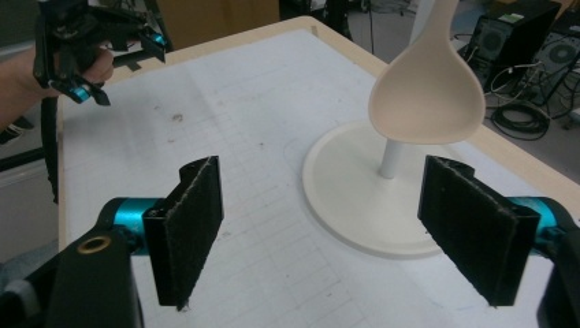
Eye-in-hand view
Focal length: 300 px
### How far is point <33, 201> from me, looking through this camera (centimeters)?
123 centimeters

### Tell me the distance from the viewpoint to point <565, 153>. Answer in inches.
48 inches

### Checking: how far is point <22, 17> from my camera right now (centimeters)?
220 centimeters

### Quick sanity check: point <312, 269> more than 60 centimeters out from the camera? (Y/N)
N

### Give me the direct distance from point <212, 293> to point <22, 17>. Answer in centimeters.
296 centimeters

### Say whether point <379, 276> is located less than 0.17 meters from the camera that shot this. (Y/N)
N

